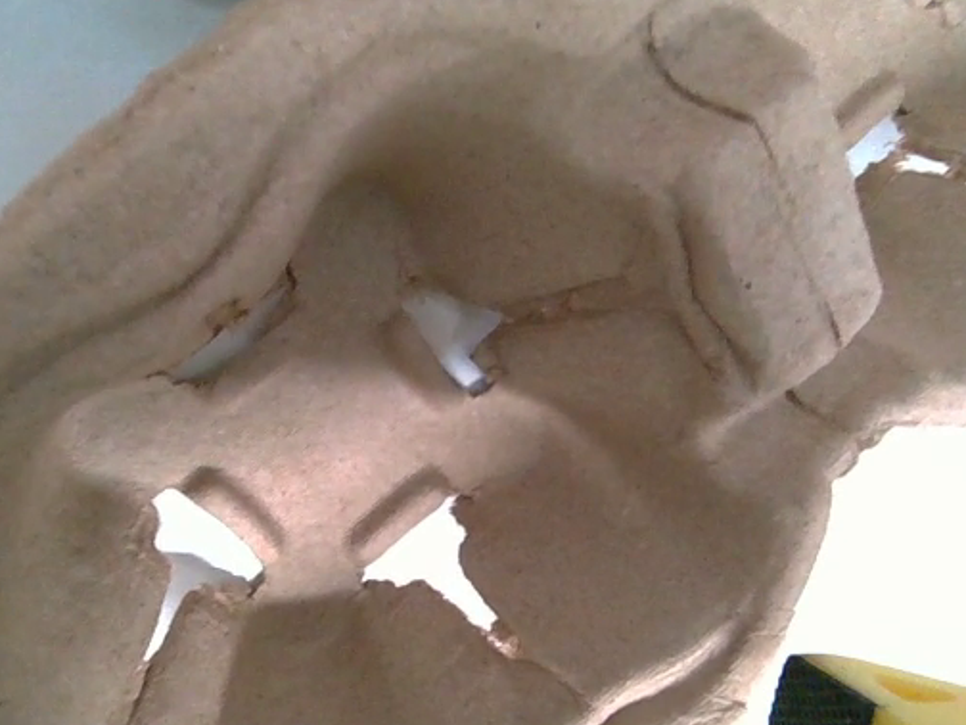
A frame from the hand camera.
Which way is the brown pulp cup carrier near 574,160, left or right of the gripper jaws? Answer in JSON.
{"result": "right"}
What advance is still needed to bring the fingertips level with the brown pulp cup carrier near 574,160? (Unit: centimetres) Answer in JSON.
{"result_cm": 1.4}
